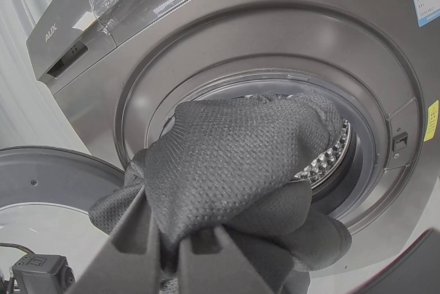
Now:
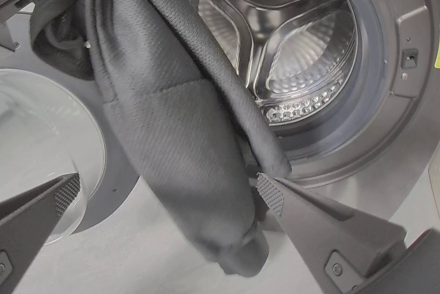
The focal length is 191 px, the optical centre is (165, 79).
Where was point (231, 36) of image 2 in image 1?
hidden
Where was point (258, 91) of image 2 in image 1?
hidden
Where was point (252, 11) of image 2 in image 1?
hidden
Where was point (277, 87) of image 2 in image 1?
hidden
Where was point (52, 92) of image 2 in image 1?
[76, 220]
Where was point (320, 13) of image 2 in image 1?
hidden
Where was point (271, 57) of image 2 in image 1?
hidden
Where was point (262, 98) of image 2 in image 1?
hidden
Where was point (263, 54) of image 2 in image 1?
hidden
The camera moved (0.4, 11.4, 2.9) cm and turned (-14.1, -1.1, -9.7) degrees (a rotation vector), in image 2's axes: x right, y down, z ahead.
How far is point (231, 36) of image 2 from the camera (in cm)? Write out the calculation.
Same point in image 1: hidden, so can't triangulate
Depth ≈ 51.6 cm
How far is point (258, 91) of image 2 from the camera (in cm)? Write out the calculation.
Same point in image 1: hidden, so can't triangulate
Depth ≈ 55.9 cm
